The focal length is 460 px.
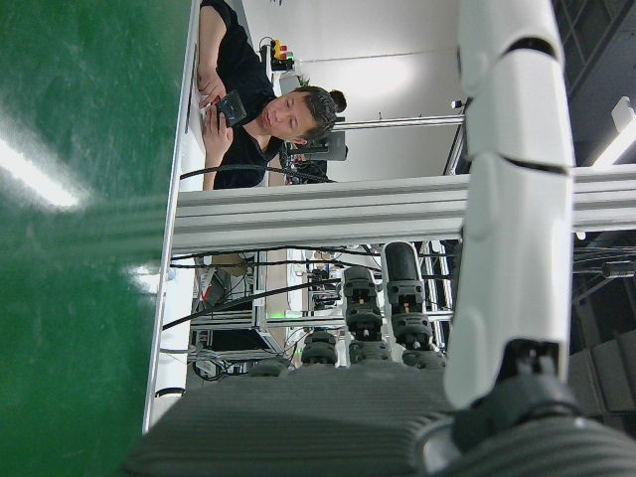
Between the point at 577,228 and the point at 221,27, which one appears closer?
the point at 577,228

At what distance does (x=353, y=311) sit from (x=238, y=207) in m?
0.25

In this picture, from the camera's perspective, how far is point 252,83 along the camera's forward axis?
5.028 ft

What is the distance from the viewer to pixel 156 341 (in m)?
0.28

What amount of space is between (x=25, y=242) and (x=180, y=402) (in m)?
0.12

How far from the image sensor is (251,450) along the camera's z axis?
0.236 feet

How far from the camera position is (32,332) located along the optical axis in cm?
17.2

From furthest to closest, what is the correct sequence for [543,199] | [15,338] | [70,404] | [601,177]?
[601,177], [70,404], [15,338], [543,199]

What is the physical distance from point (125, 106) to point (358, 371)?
229 millimetres

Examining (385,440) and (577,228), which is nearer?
(385,440)

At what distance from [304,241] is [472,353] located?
37.2cm

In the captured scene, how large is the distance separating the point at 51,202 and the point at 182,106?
0.20 meters

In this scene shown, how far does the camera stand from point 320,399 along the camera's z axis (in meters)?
0.08

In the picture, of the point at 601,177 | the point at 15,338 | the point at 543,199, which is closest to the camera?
the point at 543,199

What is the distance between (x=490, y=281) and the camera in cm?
6.8

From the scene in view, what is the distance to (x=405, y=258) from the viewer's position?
233mm

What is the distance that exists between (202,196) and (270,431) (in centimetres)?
38.7

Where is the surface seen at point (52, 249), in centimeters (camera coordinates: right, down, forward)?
(-10.8, 0.3, 18.6)

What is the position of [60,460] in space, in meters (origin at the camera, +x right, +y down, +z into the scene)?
(-0.104, 0.088, 0.183)

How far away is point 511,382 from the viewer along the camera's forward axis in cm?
6.4

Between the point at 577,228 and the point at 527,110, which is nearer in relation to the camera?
the point at 527,110

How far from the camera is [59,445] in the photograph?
183 mm

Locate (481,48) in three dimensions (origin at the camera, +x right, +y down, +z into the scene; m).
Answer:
(0.028, -0.033, 0.079)
